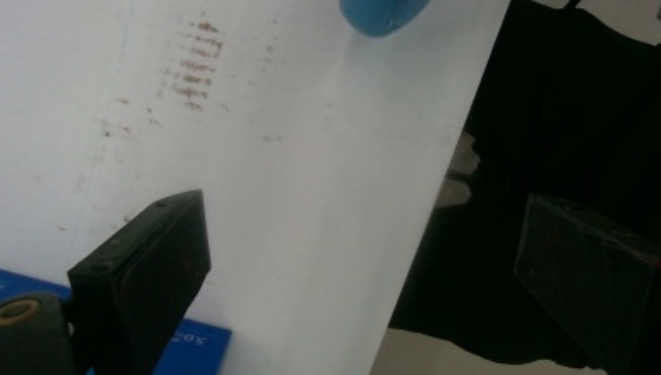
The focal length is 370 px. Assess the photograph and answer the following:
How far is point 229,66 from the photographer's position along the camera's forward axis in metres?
0.329

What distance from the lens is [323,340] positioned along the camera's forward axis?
0.370 meters

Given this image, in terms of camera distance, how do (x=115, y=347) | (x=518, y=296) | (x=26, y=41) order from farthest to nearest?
(x=518, y=296)
(x=26, y=41)
(x=115, y=347)

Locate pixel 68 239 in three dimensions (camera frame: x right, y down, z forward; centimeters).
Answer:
(-23.5, 4.7, 32.1)

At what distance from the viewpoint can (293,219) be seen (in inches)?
13.89

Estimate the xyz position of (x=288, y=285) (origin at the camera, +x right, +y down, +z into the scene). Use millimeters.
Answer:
(-41, 95, 358)

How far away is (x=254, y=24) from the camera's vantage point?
1.080 feet

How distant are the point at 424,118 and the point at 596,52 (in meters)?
0.239

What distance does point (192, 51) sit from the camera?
32.3 cm

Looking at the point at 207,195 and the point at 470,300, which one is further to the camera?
the point at 470,300

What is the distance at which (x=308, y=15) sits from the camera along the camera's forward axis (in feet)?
1.104

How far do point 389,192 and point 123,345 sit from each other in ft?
1.045

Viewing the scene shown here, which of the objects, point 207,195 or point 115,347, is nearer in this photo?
point 115,347

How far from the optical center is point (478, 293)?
0.497 metres

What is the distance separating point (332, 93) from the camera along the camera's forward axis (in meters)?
0.348

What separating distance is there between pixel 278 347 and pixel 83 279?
33.6cm

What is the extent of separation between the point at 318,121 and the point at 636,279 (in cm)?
30.2
